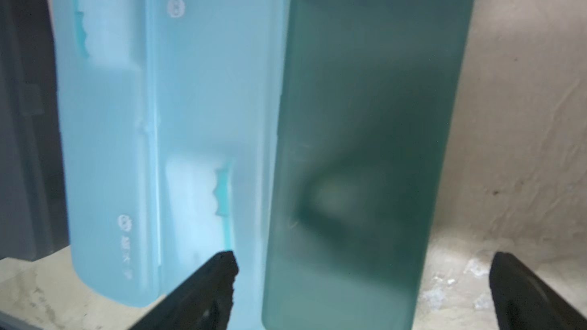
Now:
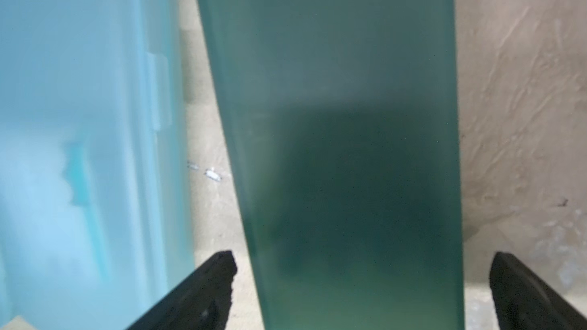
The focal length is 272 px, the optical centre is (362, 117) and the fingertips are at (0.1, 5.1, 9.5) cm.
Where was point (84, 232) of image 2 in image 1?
[220, 237]
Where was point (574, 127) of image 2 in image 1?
out of view
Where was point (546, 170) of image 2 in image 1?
out of view
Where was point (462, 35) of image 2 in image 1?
[520, 100]
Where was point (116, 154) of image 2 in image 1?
[250, 180]
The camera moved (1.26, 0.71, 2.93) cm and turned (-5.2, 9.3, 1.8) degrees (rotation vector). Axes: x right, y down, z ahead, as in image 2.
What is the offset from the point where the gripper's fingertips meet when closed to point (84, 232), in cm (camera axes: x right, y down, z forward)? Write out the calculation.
In image 1: (220, 237)
Lens distortion: small
Without the rotation = (220, 237) rotated by (5.2, -9.3, -1.8) degrees = (169, 225)
Parallax in x = 169 - 84 = 85 px
Pixels from centre = 169 - 362 = -193 px
Depth = (focal length * move right - pixels from centre * move ahead) / parallax = (272 * 1.26 - (-193) * 2.93) / 85 = (342.72 - (-565.49)) / 85 = 908.21 / 85 = 10.7 cm
Right of the camera ≈ -11.0 cm
Down from the camera ≈ 4.3 cm
Offset = (right, down, depth) - fingertips = (-11.0, 4.3, 10.7) - (0.1, 5.1, 9.5) = (-11.1, -0.8, 1.2) cm
Between the fingers? no
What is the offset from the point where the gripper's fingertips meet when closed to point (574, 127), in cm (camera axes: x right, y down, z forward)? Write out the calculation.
In image 1: out of view, so can't triangulate
Depth by eye ≈ 9.5 cm
Right of the camera = (x - centre x) * depth / focal length = (574 - 362) * 9.5 / 272 = 7.4 cm
Down from the camera = (y - centre y) * depth / focal length = (127 - 117) * 9.5 / 272 = 0.3 cm
Offset = (right, down, depth) - fingertips = (7.4, 0.3, 9.5) - (0.1, 5.1, 9.5) = (7.3, -4.8, 0.0) cm
Between the fingers? no
